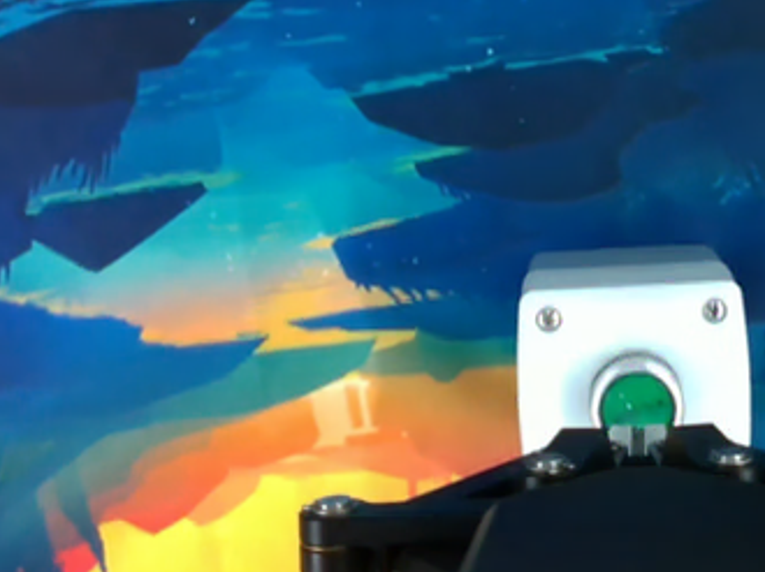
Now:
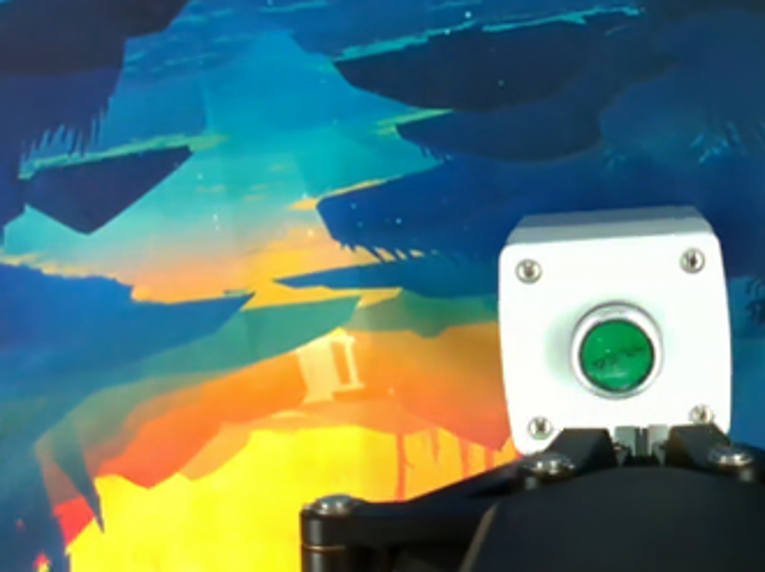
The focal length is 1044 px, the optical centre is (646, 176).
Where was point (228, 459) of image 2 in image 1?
[236, 501]
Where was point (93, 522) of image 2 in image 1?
[96, 568]
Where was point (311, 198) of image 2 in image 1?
[327, 237]
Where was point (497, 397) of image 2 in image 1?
[512, 444]
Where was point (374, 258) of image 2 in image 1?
[390, 299]
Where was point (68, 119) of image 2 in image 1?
[78, 153]
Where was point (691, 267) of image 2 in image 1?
[713, 317]
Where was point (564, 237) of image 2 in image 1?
[584, 283]
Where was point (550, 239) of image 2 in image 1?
[570, 286]
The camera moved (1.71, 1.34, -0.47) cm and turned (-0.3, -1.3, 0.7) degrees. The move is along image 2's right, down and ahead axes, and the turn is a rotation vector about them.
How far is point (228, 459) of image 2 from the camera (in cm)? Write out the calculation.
Match in image 1: (236, 501)
Lens distortion: small
With the camera's turn undone = (236, 501) rotated by (0.3, 1.3, -0.7) degrees = (268, 497)
Parallax in x = 268 - 228 = 40 px
Pixels from centre = 268 - 646 = -378 px
Depth = (focal length * move right - pixels from centre * move ahead) / parallax = (1044 * 1.71 - (-378) * (-0.47)) / 40 = (1785.24 - 177.66) / 40 = 1607.58 / 40 = 40.2 cm
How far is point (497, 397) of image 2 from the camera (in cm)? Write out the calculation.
Match in image 1: (512, 444)
Lens distortion: small
With the camera's turn undone = (512, 444) rotated by (0.3, 1.3, -0.7) degrees = (539, 439)
Parallax in x = 539 - 497 = 42 px
Pixels from centre = 539 - 646 = -107 px
Depth = (focal length * move right - pixels from centre * move ahead) / parallax = (1044 * 1.71 - (-107) * (-0.47)) / 42 = (1785.24 - 50.29) / 42 = 1734.95 / 42 = 41.3 cm
